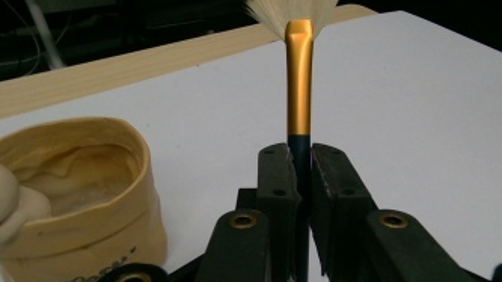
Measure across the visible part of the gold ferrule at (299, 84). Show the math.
True span ≈ 3.2 cm
Edges: (299, 20), (299, 134)
Apparent span = 134 - 20 = 114 px
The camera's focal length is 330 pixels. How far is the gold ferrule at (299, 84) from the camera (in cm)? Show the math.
Depth = focal length × true span / apparent span = 330 × 3.2 / 114 = 9.3 cm
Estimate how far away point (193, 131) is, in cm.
28.1
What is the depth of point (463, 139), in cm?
31.6
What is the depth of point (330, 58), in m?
0.405
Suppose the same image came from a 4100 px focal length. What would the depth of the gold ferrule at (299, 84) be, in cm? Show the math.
Depth = focal length × true span / apparent span = 4100 × 3.2 / 114 = 115.1 cm
